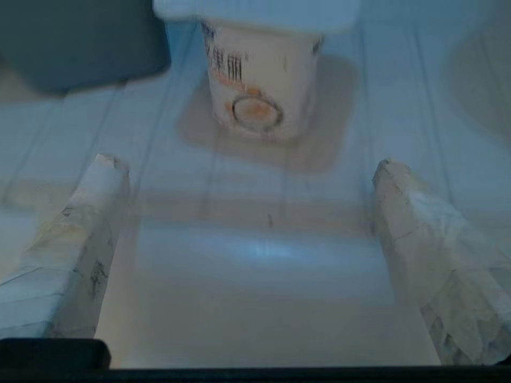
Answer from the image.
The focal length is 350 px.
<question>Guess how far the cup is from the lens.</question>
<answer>about 129 mm</answer>
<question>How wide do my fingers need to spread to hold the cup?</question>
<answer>about 43 mm</answer>
